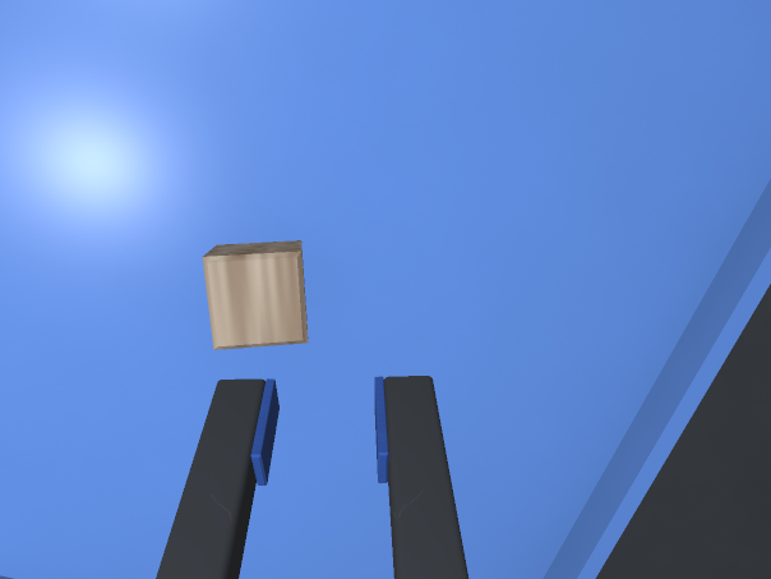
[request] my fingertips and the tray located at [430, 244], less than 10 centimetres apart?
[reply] yes
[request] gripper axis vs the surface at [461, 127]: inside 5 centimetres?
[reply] no
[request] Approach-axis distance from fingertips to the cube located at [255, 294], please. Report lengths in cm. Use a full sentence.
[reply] The gripper's remaining advance to be level with the cube located at [255, 294] is 1.5 centimetres.
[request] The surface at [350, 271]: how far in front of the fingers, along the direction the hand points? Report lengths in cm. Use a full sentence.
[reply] Ignoring sideways offset, the surface at [350, 271] is ahead of the fingertips along the tool axis by 4.2 centimetres.
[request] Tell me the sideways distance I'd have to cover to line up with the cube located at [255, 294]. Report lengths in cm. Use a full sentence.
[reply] The lateral offset of the cube located at [255, 294] from the gripper fingertips is 1.9 centimetres left.
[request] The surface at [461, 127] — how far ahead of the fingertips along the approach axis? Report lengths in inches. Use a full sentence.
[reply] Projected onto the approach axis, the distance from the fingertips to the surface at [461, 127] comes to 2.5 inches.
